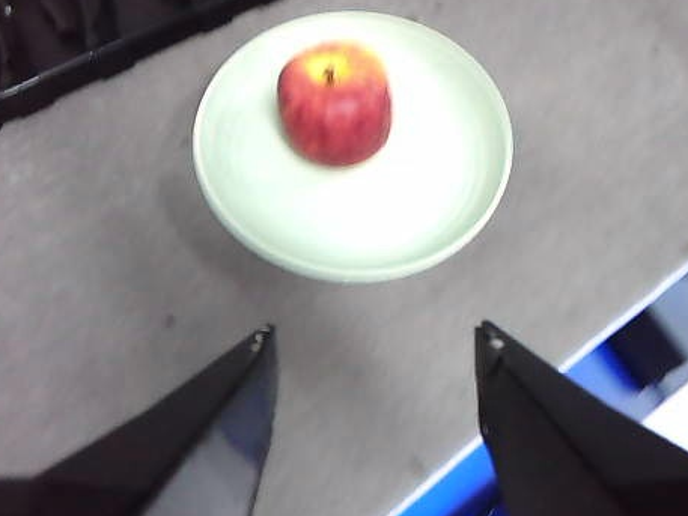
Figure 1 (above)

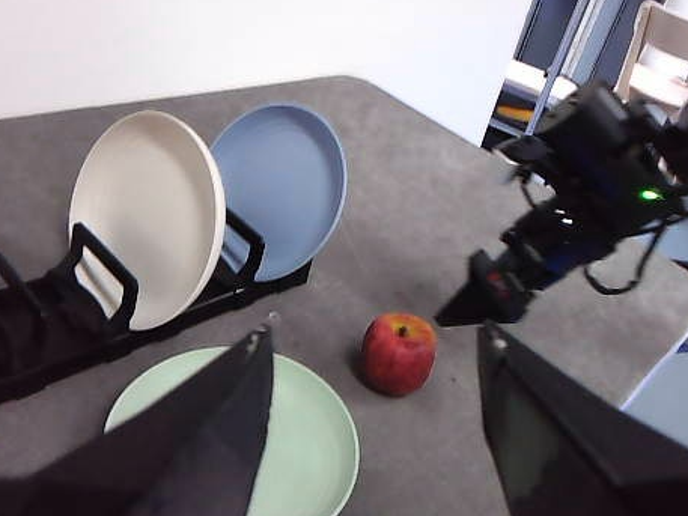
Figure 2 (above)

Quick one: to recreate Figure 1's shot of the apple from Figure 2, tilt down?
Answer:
yes
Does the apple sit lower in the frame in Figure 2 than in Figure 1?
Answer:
yes
